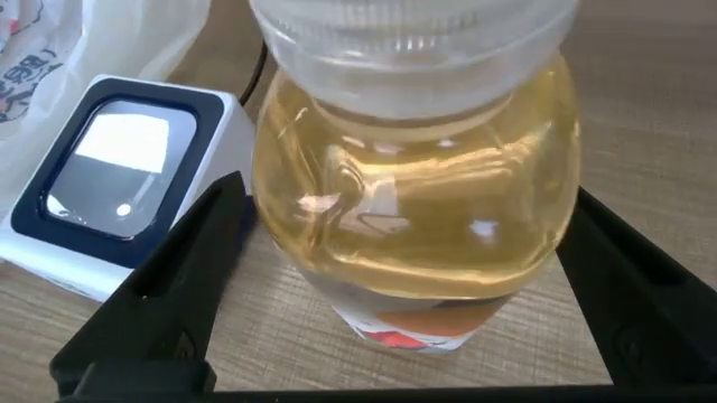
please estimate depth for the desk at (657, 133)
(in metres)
About 0.215 metres.
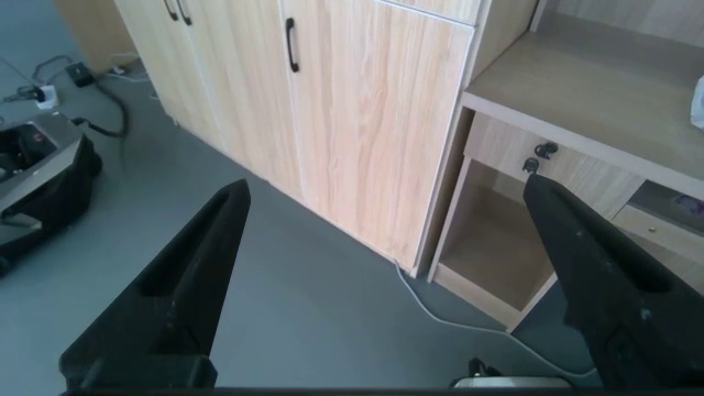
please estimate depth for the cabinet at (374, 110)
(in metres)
About 0.772 metres.
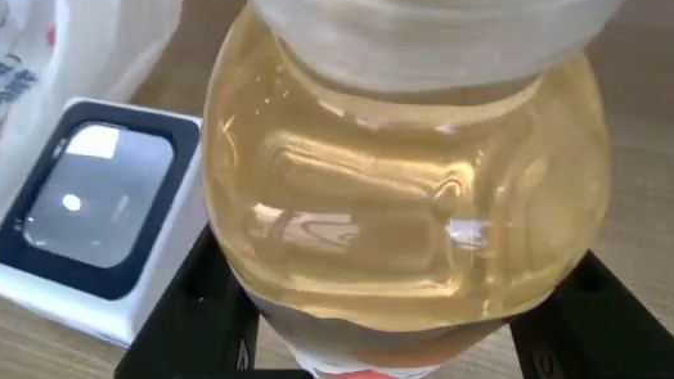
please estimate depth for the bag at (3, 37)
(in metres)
About 0.317 metres.
